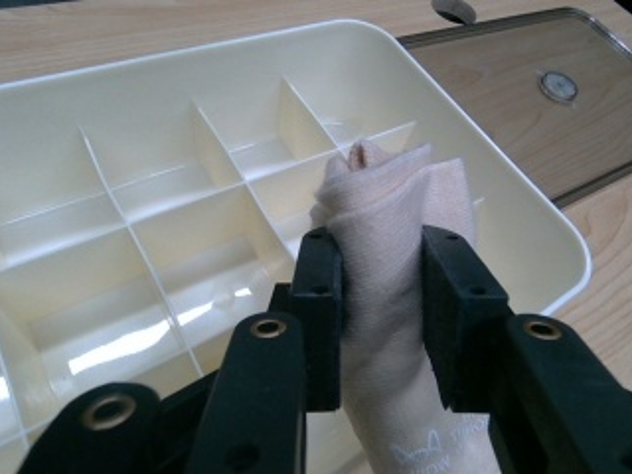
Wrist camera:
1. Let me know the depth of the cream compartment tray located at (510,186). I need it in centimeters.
21.7 centimeters
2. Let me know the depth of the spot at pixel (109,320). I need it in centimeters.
21.4 centimeters
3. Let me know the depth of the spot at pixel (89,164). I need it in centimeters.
23.2 centimeters
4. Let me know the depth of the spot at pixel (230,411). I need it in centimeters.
5.3 centimeters
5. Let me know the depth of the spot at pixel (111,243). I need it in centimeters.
19.4 centimeters
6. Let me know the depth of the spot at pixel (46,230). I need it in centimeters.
23.2 centimeters
